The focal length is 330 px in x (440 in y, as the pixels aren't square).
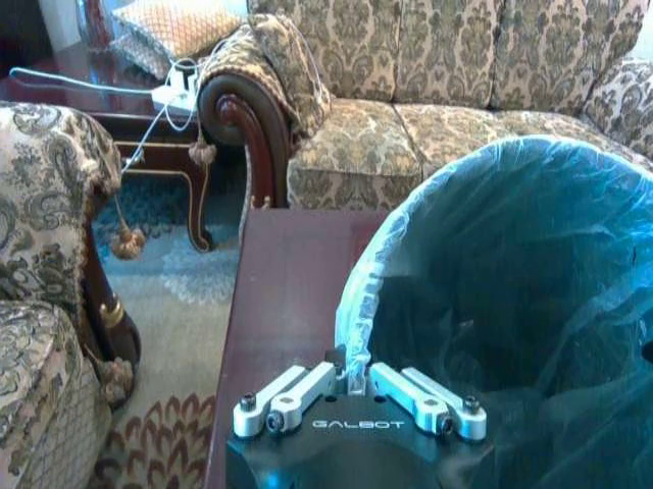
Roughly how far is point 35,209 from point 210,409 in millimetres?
642

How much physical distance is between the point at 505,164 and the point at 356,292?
0.148 meters

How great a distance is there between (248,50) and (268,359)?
1.023 meters

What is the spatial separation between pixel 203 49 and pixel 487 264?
152.2cm

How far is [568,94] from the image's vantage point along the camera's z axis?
1772mm

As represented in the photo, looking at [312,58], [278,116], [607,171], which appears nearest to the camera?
[607,171]

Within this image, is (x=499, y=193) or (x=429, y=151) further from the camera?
(x=429, y=151)

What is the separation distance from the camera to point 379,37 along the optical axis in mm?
1643

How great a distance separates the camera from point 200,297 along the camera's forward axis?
138.7 centimetres

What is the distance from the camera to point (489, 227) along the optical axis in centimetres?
28.0

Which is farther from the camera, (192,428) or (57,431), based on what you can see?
(192,428)

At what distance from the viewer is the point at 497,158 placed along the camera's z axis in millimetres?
251

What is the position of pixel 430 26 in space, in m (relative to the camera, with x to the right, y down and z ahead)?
(0.497, -0.820, 1.652)

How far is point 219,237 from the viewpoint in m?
1.621

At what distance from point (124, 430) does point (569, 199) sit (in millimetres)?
1232

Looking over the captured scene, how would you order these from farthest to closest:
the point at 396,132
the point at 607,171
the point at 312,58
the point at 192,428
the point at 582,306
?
the point at 312,58, the point at 396,132, the point at 192,428, the point at 582,306, the point at 607,171

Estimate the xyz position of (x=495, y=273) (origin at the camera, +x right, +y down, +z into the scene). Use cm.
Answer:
(15.0, 2.0, 30.0)

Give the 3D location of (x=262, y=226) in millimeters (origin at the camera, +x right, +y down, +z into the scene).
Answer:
(-173, -35, 841)

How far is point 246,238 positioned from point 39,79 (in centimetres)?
128.5

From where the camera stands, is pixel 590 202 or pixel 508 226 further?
pixel 508 226

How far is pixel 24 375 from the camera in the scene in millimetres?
587

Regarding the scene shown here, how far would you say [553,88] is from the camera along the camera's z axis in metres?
1.753

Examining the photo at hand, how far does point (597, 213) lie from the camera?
0.798 ft
